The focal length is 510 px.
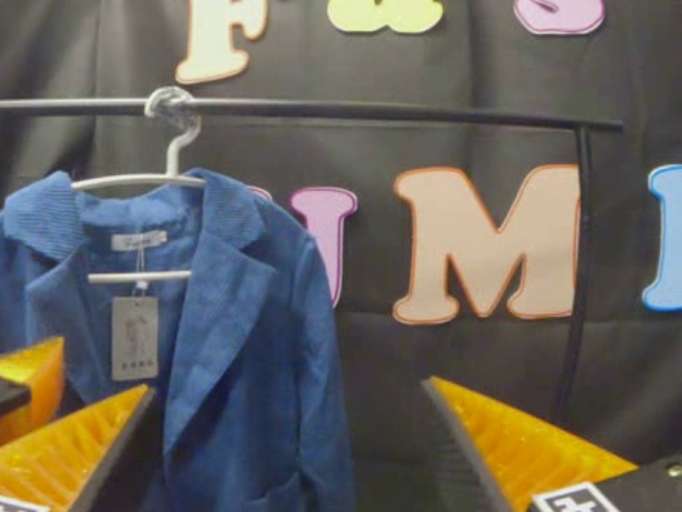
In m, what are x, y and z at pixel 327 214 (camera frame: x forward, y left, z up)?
(0.930, 0.024, 0.089)

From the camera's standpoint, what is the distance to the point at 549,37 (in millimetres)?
853

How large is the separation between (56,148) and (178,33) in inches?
16.79

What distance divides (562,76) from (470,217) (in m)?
0.383

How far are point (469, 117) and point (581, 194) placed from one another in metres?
0.172

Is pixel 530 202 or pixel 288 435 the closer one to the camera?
pixel 288 435

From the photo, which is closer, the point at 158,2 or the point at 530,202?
the point at 530,202

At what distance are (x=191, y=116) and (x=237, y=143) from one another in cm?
54.4

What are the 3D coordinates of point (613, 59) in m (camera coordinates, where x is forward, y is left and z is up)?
(0.828, -0.585, 0.431)

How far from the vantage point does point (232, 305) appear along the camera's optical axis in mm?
455

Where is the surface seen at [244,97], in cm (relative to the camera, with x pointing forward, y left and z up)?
(97.0, 20.0, 37.8)

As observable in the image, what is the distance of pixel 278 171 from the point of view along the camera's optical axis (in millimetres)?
953

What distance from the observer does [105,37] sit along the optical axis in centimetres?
103.3

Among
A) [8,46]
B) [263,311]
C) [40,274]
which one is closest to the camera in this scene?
[40,274]

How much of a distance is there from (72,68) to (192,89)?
32.3 cm

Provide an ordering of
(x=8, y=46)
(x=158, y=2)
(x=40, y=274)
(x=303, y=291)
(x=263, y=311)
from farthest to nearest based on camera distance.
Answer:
1. (x=158, y=2)
2. (x=8, y=46)
3. (x=303, y=291)
4. (x=263, y=311)
5. (x=40, y=274)

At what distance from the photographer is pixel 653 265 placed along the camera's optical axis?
0.830 m

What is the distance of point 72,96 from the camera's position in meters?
0.966

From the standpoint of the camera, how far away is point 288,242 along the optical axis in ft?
1.787

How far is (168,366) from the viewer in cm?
47.5

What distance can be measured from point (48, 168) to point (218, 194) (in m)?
0.713

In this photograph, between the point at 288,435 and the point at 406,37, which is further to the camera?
the point at 406,37

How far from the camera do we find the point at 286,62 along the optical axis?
95.4 cm
